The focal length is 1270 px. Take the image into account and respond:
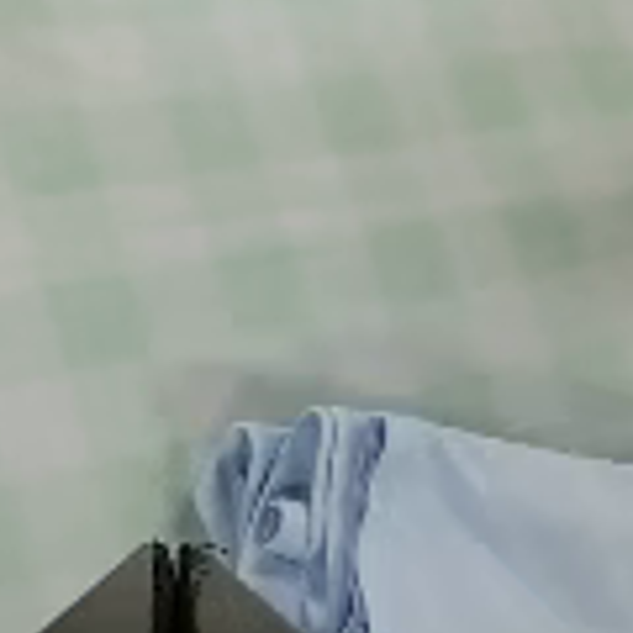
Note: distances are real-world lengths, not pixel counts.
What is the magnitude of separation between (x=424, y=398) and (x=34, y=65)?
0.739 feet

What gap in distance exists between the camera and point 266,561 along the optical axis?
19.49 inches

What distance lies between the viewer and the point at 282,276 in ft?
1.851

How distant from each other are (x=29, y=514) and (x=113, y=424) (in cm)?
5.1

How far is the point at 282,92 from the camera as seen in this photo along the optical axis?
597 mm

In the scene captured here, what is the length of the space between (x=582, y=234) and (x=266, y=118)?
0.560ft

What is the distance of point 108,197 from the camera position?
54.1 centimetres

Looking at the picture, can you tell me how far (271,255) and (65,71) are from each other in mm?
121

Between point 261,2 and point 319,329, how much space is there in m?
0.164

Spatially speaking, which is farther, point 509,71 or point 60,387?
point 509,71

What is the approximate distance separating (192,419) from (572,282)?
0.213 metres

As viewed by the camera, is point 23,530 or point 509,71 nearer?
point 23,530

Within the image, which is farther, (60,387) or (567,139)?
(567,139)

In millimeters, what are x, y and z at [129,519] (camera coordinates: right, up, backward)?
(-74, -81, -497)

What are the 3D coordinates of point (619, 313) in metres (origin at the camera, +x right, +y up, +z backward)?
(0.147, 0.001, -0.636)

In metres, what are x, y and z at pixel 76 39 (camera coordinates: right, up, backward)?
(-0.106, 0.123, -0.562)

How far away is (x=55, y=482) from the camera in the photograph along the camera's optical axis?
1.606 feet

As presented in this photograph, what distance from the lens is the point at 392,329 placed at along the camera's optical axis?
22.78 inches

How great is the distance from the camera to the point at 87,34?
22.27 inches

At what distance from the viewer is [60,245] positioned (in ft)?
1.723

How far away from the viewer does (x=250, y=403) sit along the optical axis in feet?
1.760
